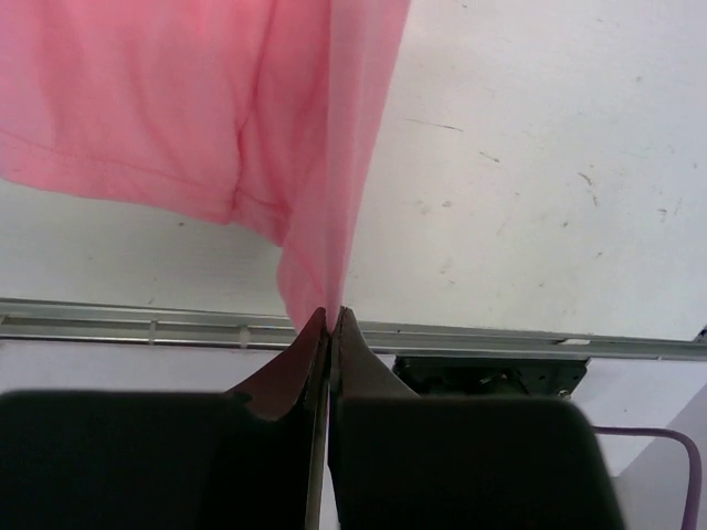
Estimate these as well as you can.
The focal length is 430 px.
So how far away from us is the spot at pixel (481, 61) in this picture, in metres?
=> 0.243
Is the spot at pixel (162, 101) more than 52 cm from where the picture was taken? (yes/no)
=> no
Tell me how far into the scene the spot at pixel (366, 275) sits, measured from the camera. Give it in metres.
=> 0.315
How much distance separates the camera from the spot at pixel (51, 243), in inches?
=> 10.0
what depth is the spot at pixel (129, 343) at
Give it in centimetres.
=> 30.4
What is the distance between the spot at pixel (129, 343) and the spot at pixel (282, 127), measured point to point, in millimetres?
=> 189
